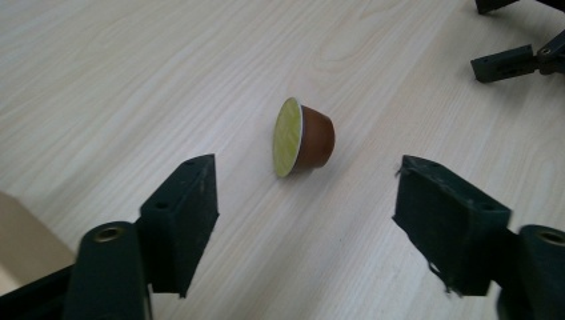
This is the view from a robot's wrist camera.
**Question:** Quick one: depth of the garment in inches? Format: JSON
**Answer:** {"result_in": null}

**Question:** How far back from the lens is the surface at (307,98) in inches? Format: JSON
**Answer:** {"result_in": 9.4}

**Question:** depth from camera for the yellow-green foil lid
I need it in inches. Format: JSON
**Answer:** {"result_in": 7.5}

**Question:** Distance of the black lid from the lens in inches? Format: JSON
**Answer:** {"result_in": null}

